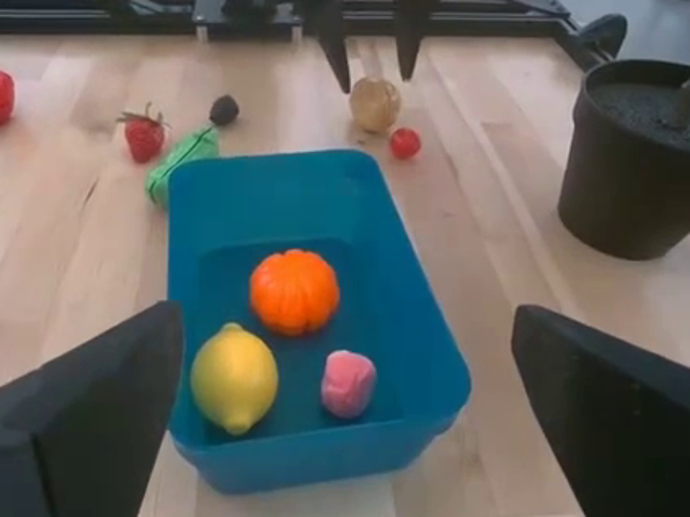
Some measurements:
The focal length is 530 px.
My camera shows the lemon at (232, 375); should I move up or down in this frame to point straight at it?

Down

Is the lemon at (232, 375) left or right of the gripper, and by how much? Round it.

Left 4 cm

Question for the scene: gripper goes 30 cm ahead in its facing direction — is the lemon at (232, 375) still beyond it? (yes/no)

No

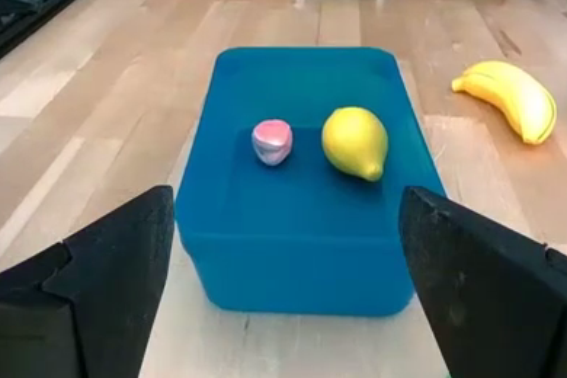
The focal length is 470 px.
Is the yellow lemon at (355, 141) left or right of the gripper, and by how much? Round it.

Right 6 cm

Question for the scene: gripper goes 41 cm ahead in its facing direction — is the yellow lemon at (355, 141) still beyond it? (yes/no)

No

